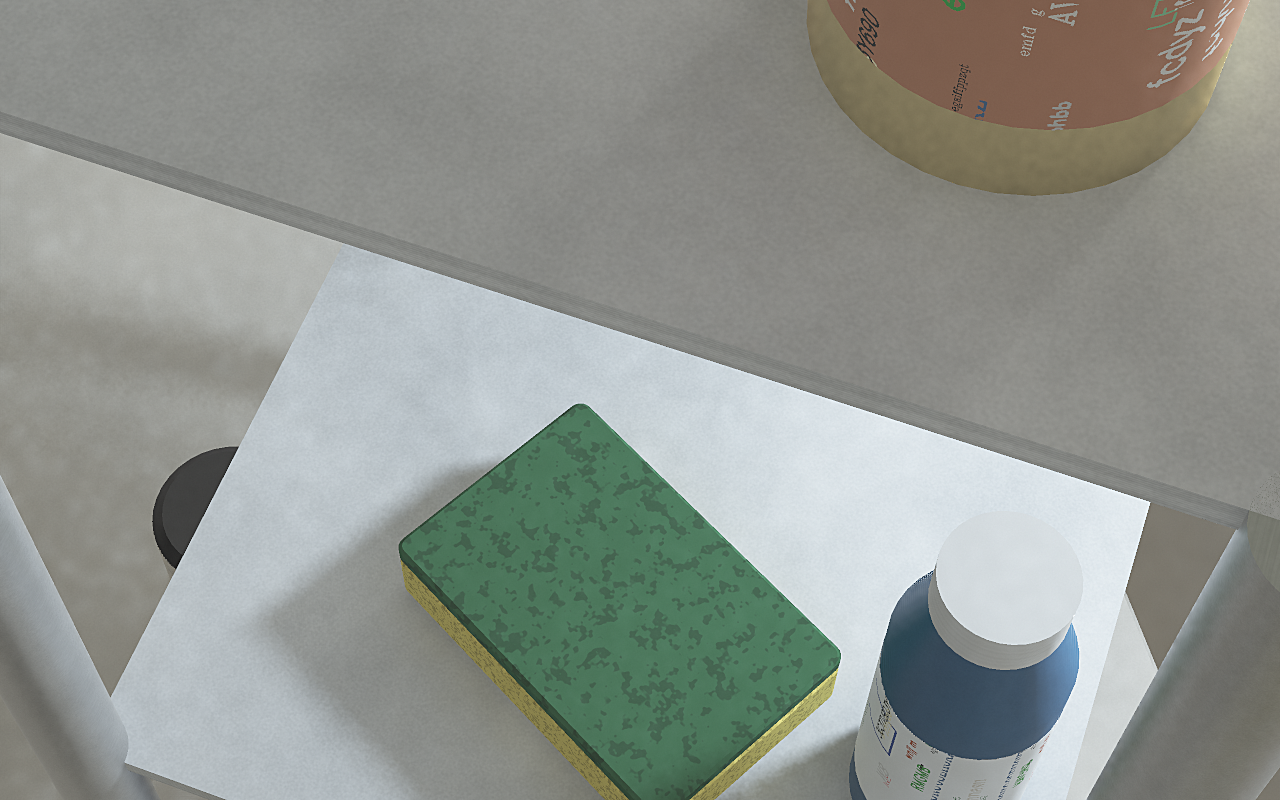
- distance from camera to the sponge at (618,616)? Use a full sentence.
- The range from the camera to the sponge at (618,616) is 56 cm.
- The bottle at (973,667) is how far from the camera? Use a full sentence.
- The bottle at (973,667) lies at roughly 47 cm from the camera.
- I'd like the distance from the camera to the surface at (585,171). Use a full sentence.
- In camera coordinates, the surface at (585,171) has a depth of 31 cm.
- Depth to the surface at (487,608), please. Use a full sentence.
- The distance between the lens and the surface at (487,608) is 56 cm.
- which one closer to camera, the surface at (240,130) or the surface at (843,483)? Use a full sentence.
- In the comparison between the surface at (240,130) and the surface at (843,483), the closer to the camera is the surface at (240,130).
